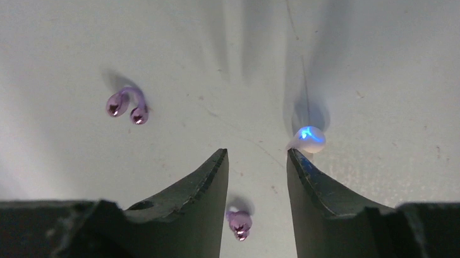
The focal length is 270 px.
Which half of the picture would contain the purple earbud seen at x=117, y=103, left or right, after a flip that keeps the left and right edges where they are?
Left
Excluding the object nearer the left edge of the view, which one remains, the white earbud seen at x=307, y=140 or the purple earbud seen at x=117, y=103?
The white earbud
